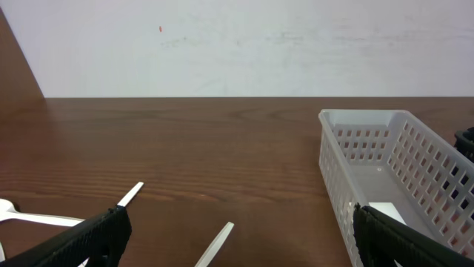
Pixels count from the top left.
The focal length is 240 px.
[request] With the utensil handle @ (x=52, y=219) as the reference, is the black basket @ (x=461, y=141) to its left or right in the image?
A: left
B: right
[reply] B
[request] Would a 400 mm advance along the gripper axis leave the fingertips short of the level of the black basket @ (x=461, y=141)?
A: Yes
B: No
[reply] B
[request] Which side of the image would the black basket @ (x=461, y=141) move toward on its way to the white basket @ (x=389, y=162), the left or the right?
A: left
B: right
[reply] A
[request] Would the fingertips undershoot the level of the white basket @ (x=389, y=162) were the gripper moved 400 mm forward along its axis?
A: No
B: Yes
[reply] A
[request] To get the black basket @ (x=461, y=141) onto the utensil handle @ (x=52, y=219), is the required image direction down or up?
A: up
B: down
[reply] B
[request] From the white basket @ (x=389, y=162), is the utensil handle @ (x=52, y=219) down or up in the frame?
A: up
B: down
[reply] B
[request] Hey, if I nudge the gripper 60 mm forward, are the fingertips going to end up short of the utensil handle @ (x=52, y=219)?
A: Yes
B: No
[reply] A
